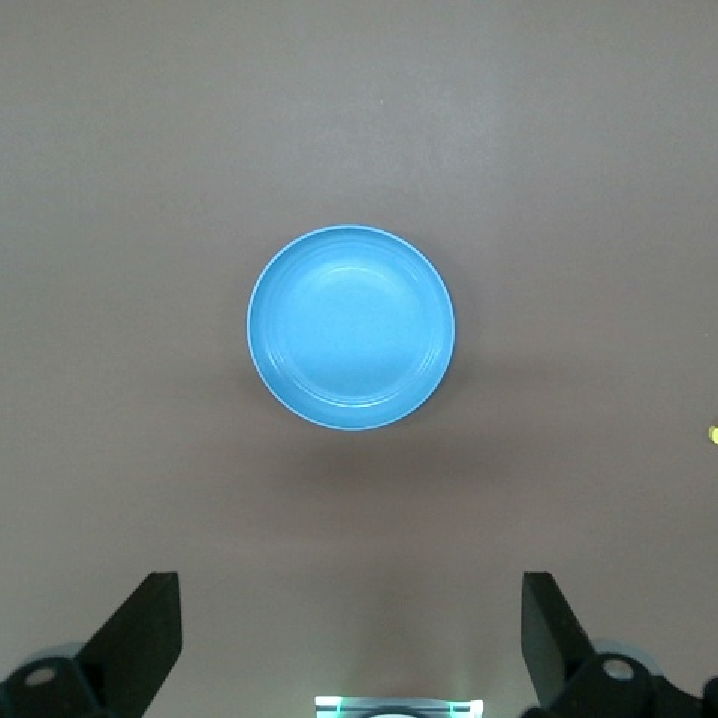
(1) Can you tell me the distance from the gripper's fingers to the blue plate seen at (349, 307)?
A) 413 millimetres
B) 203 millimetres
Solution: A
